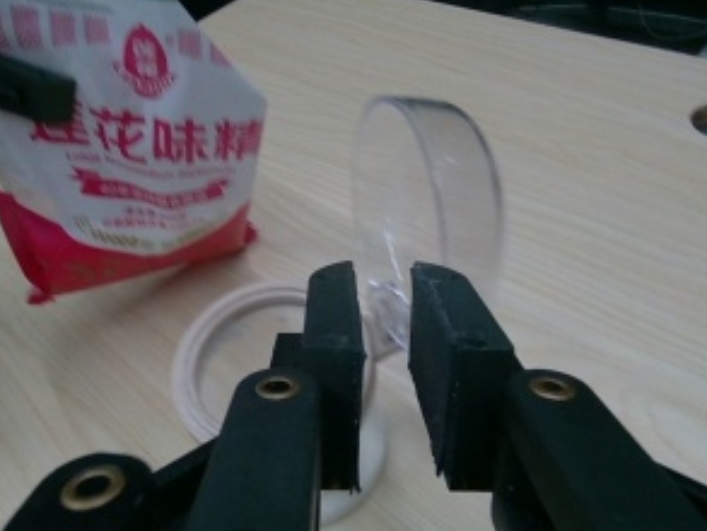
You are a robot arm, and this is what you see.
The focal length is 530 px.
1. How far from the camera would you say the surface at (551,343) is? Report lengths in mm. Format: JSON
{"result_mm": 294}
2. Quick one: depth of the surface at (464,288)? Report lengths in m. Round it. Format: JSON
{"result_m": 0.10}
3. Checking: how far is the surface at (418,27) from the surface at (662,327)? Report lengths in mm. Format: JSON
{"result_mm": 393}
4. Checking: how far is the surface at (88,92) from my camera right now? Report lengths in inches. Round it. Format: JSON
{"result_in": 9}
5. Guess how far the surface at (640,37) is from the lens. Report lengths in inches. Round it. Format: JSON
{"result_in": 62}
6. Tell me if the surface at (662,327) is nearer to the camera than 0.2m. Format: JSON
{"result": false}
